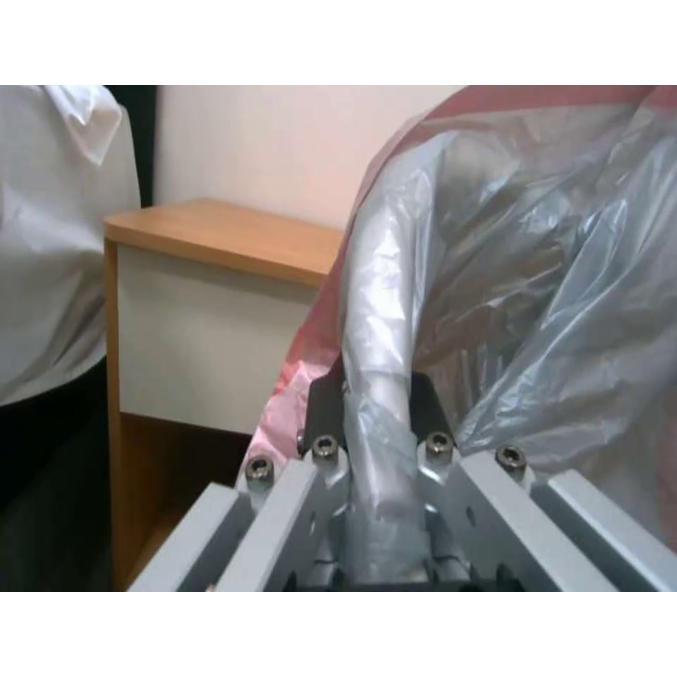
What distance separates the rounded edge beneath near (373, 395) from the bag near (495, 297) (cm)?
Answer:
9
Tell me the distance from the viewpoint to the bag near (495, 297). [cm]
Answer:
17
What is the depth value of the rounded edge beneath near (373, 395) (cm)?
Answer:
11
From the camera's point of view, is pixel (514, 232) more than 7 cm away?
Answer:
Yes.
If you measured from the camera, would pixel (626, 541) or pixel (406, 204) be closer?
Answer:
pixel (626, 541)
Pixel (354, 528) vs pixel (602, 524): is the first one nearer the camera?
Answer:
No.
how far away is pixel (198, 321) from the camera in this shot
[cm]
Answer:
38
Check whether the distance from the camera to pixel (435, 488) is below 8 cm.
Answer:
No.
